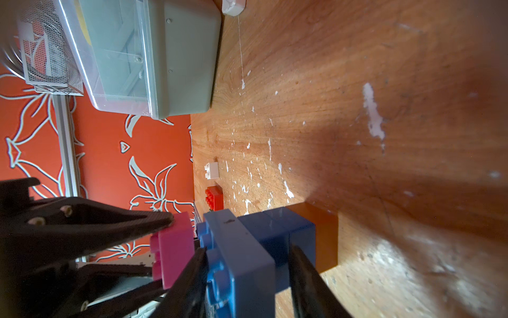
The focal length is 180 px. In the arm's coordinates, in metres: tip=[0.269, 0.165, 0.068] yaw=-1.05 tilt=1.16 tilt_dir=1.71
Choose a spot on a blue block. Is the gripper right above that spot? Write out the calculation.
Blue block: at (286, 231)
Going straight down, the gripper lands at: (308, 238)
Error right in the picture ≈ 0.002 m
Error up in the picture ≈ 0.010 m
Picture right, in the arm's axes = (cos(yaw), sin(yaw)) = (cos(-1.05), sin(-1.05)) = (0.498, -0.867)
Picture up, in the arm's axes = (-sin(yaw), cos(yaw)) = (0.867, 0.498)
Move = error right · picture right + error up · picture up = 0.002 · (0.498, -0.867) + 0.010 · (0.867, 0.498) = (0.010, 0.003) m
Target = tip + move = (0.269, 0.165) + (0.010, 0.003) = (0.279, 0.168) m
Distance to move = √(0.010² + 0.003²) = 0.010 m
Lined up (within 0.02 m)? 0.010 < 0.02, so yes
